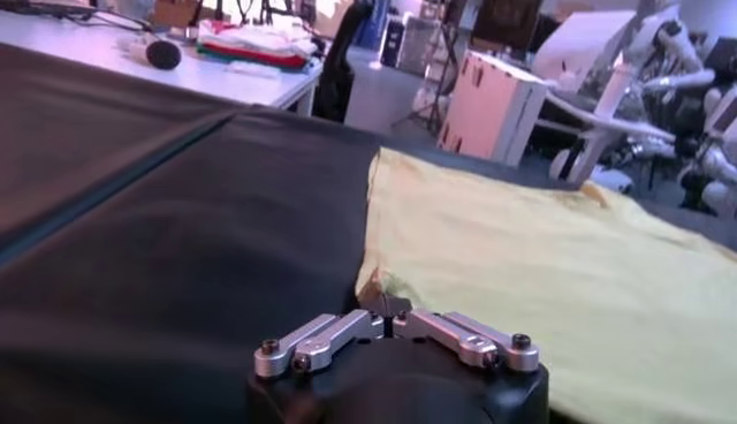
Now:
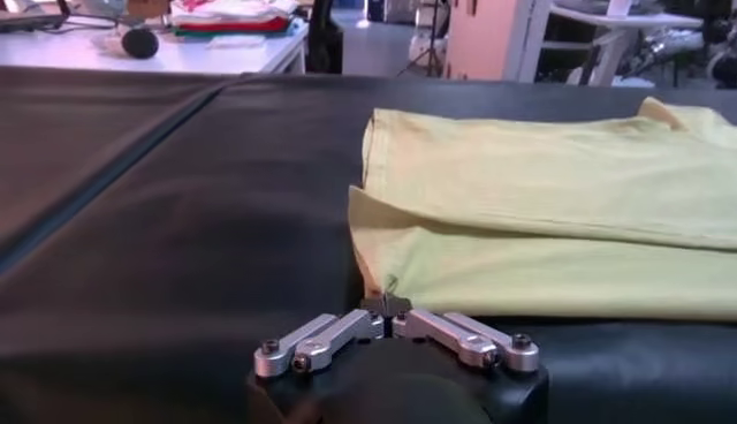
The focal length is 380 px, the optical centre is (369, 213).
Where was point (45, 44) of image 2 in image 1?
[71, 34]
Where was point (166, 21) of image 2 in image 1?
[190, 33]
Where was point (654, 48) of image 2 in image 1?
[634, 149]
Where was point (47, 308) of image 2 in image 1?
[35, 309]
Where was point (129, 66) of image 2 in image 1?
[149, 74]
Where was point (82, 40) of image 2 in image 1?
[107, 38]
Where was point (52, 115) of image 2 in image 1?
[67, 112]
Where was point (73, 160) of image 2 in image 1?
[80, 162]
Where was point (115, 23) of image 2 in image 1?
[143, 28]
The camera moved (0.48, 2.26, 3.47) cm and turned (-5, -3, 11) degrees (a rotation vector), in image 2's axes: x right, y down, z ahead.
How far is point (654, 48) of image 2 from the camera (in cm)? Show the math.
Same point in image 1: (634, 149)
Lens distortion: small
Without the rotation = (634, 149) rotated by (5, 3, -11) degrees = (650, 56)
Disparity in y = 56 − 48 = 8 px, too small to triangulate
Depth ≈ 192.6 cm
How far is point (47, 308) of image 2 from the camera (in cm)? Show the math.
Same point in image 1: (35, 309)
Lens distortion: small
Without the rotation = (35, 309) rotated by (5, 3, -11) degrees = (95, 327)
Disparity in x = 95 − 47 = 48 px
Pixels from centre = 95 − 369 = -274 px
Depth = (focal length × move right − pixels from centre × move ahead) ÷ disparity = (380 × 0.48 − (-274) × 3.47) ÷ 48 = (182.4 − (-950.78)) ÷ 48 = 1133.18 ÷ 48 = 23.6 cm
